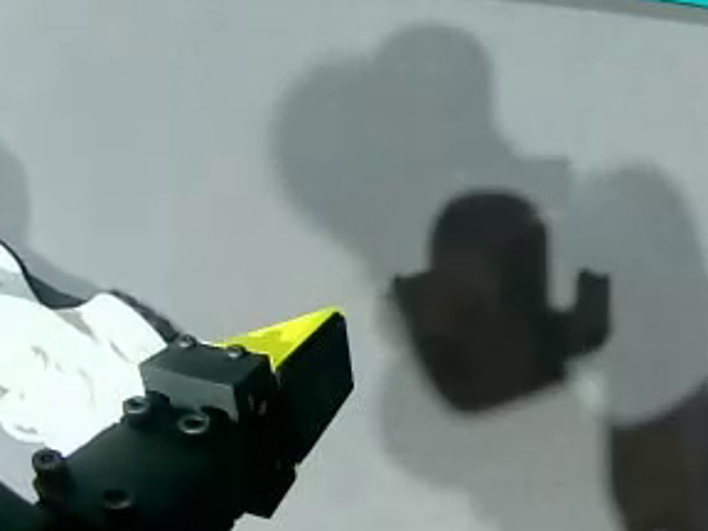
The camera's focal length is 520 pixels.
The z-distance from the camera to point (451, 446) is 323 mm.
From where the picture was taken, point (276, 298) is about 328 mm away.
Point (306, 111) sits 308 mm from the camera.
